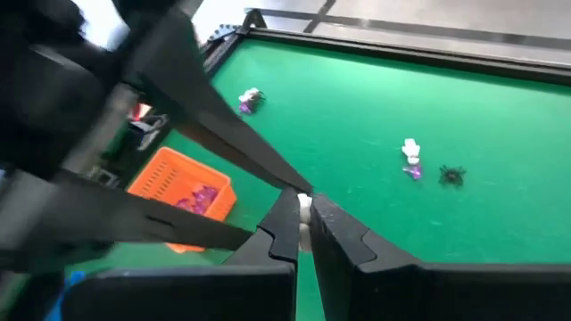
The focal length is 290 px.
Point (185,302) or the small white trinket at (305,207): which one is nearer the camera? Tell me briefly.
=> Point (185,302).
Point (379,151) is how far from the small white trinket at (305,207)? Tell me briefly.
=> The distance is about 0.337m.
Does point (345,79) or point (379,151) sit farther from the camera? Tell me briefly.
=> I'd go with point (345,79).
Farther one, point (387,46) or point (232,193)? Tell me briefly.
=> Point (387,46) is the more distant one.
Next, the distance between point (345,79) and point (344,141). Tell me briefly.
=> 0.126m
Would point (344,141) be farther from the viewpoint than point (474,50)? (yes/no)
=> no
